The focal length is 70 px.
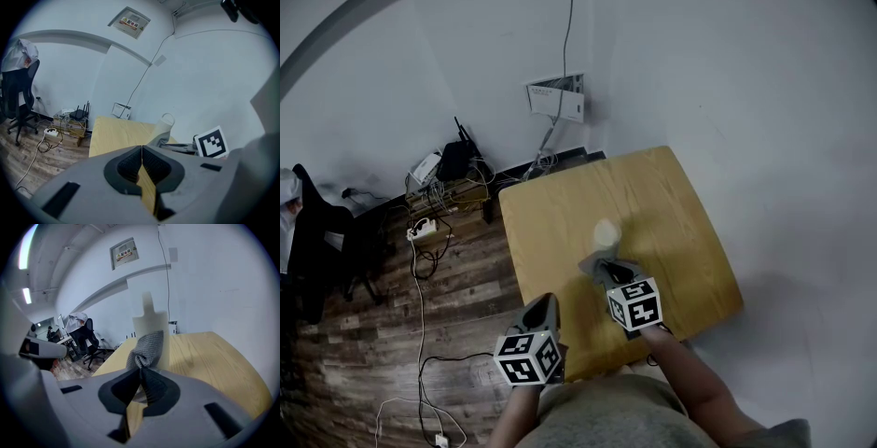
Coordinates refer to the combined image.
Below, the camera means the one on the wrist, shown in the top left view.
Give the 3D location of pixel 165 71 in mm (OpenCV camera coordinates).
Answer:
(345, -547, 774)

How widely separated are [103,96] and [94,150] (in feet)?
2.828

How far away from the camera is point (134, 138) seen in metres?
0.345

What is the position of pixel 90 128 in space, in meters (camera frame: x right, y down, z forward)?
(-0.874, 0.286, 0.976)

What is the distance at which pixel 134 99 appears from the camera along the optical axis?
108.7 cm

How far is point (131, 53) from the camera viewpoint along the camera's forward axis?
74.9cm

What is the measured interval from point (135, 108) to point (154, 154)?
1072 millimetres

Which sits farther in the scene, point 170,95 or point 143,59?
point 143,59

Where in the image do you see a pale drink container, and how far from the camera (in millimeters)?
[165,124], 222 millimeters

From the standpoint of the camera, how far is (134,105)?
1125mm

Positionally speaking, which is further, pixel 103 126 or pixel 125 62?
pixel 125 62

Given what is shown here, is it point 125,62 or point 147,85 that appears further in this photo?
point 147,85

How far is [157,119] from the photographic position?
75.5 centimetres

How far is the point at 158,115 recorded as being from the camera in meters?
0.758

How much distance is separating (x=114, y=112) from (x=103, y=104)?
206mm

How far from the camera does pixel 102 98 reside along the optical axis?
2.892 feet

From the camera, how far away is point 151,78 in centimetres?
100.0

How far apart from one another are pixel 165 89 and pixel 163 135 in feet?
2.162
